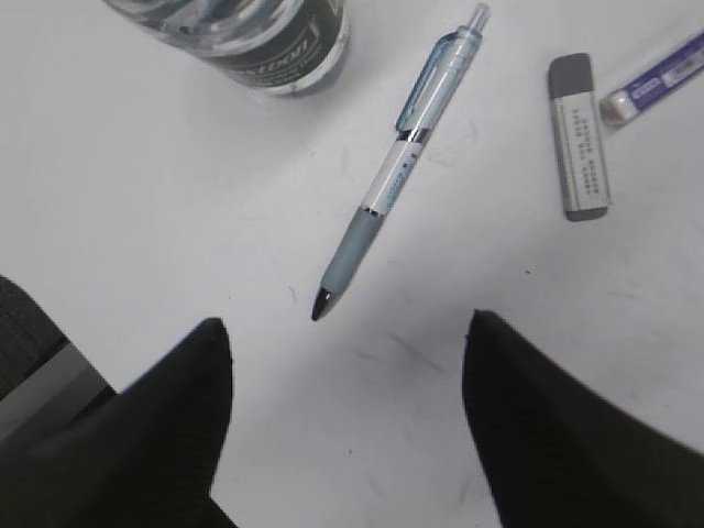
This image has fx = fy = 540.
- How far am I from the grey pen, measured at the fingertips? [centimetres] Reply in plain English.
- About 14.8 cm from the grey pen.
